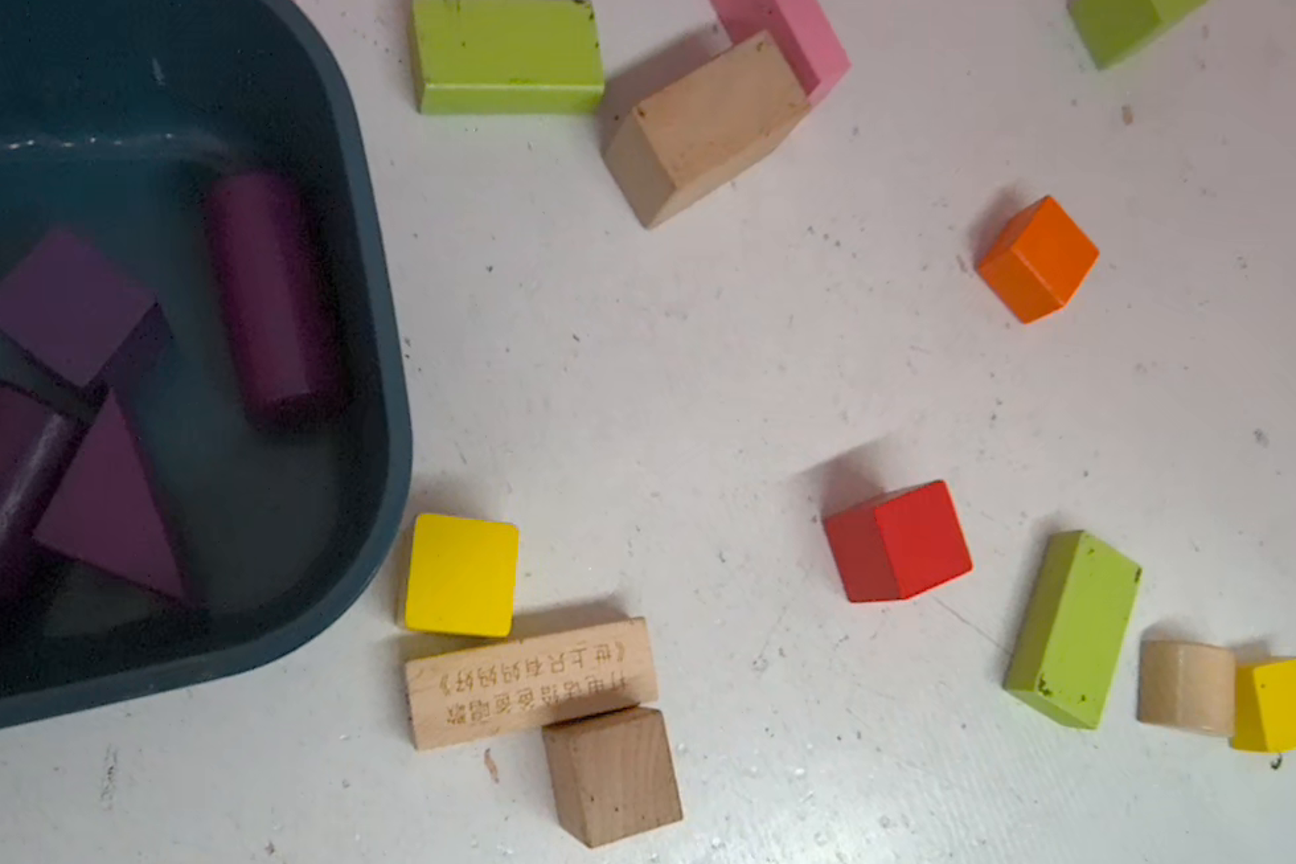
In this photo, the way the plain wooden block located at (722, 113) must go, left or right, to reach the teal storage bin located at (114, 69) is left.
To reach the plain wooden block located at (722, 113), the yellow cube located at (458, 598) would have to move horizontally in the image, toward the right.
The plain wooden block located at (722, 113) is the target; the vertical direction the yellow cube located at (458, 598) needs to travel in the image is up.
